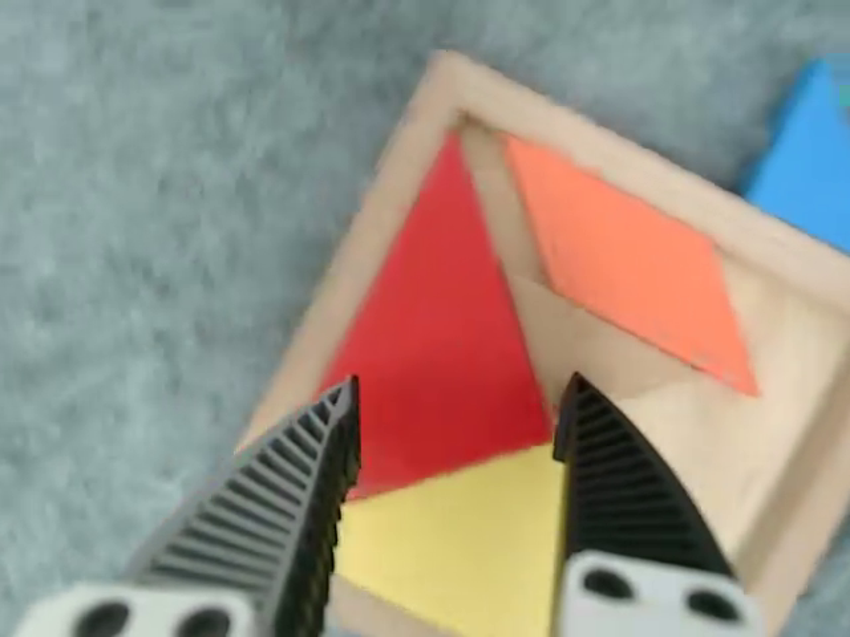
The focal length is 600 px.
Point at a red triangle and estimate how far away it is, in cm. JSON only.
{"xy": [432, 345], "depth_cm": 11.9}
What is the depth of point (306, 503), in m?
0.089
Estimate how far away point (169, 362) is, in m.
0.126
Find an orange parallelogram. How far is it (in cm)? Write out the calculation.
Location: (624, 266)
Endpoints: (602, 317), (660, 212)
Size in the image = √((660 − 602)² + (317 − 212)²) = 120 px
Actual size ≈ 2.3 cm
Distance = focal length × actual size ÷ size in the image = 600 × 2.3 ÷ 120 = 11.5 cm
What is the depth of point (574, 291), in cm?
11.7
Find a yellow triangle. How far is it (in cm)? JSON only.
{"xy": [452, 544], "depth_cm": 12.5}
